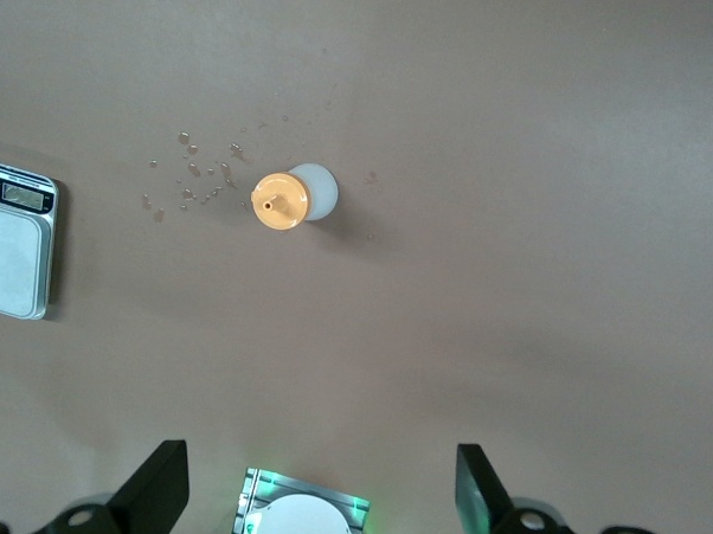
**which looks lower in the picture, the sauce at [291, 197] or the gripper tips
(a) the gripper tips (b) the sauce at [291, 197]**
(a) the gripper tips

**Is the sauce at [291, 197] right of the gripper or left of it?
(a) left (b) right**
(a) left

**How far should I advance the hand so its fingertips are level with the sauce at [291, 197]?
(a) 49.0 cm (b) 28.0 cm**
(b) 28.0 cm

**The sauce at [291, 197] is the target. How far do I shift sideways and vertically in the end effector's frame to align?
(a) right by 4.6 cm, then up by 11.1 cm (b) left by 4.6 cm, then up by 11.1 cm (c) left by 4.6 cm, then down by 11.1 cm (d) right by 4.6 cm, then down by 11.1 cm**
(b) left by 4.6 cm, then up by 11.1 cm

